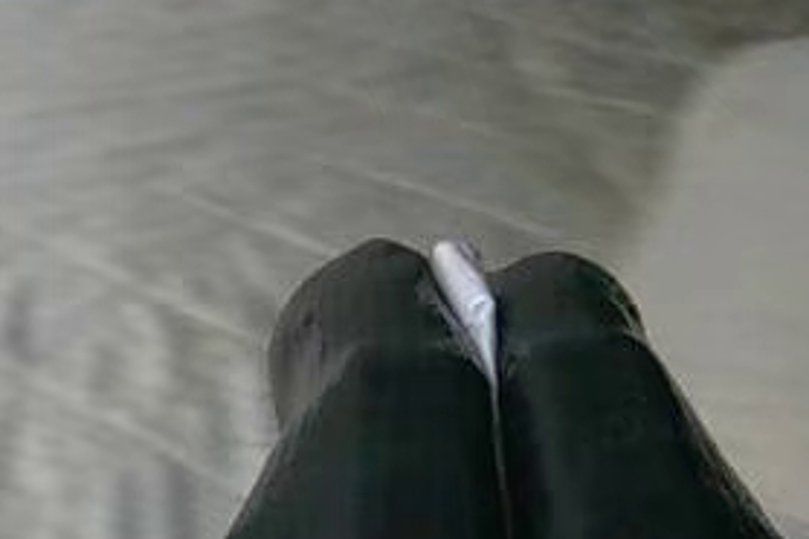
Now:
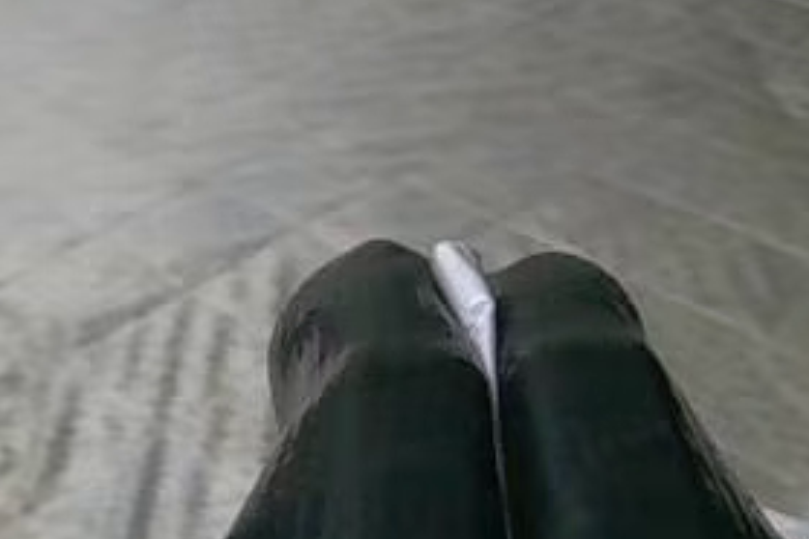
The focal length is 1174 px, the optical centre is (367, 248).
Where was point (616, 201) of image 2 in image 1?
[362, 191]
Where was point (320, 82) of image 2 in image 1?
[68, 89]
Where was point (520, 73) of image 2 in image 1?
[273, 68]
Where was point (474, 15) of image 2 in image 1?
[229, 11]
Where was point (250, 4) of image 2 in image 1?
[0, 11]
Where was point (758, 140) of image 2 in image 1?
[503, 120]
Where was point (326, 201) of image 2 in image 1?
[69, 213]
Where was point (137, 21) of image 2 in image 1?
out of view
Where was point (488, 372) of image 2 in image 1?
on the gripper
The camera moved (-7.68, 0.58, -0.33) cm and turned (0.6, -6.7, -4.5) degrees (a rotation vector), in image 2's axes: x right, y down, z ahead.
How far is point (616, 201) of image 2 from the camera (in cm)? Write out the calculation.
In image 1: (362, 191)
Lens distortion: small
With the camera's turn undone = (362, 191) rotated by (-0.6, 6.7, 4.5) degrees = (504, 208)
Parallax in x = 504 - 616 = -112 px
Pixels from centre = 504 - 367 = 137 px
Depth = (focal length * move right - pixels from centre * move ahead) / parallax = (1174 * (-7.68) - 137 * (-0.33)) / (-112) = (-9016.32 - (-45.21)) / (-112) = -8971.11 / (-112) = 80.1 cm
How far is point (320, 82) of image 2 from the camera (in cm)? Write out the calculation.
In image 1: (68, 89)
Lens distortion: small
With the camera's turn undone = (68, 89) rotated by (-0.6, 6.7, 4.5) degrees = (223, 88)
Parallax in x = 223 - 320 = -97 px
Pixels from centre = 223 - 367 = -144 px
Depth = (focal length * move right - pixels from centre * move ahead) / parallax = (1174 * (-7.68) - (-144) * (-0.33)) / (-97) = (-9016.32 - 47.52) / (-97) = -9063.84 / (-97) = 93.4 cm
